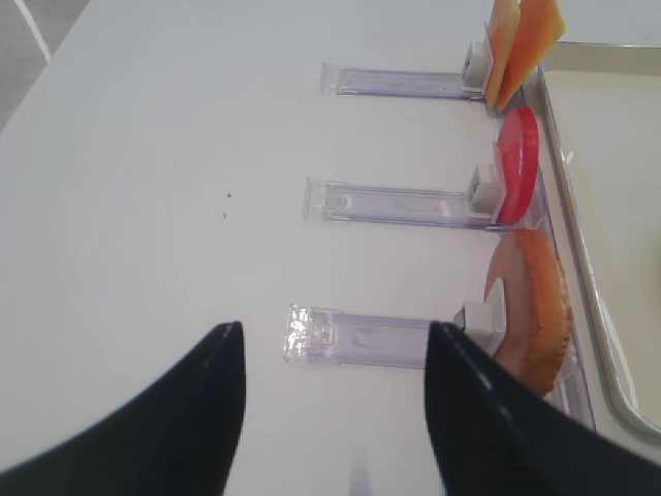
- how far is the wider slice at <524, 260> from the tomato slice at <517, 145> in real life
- Around 10.5 cm.
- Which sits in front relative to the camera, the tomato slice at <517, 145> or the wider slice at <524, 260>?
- The nearer one is the wider slice.
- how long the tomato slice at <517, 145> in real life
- My estimate is 7.7 cm.
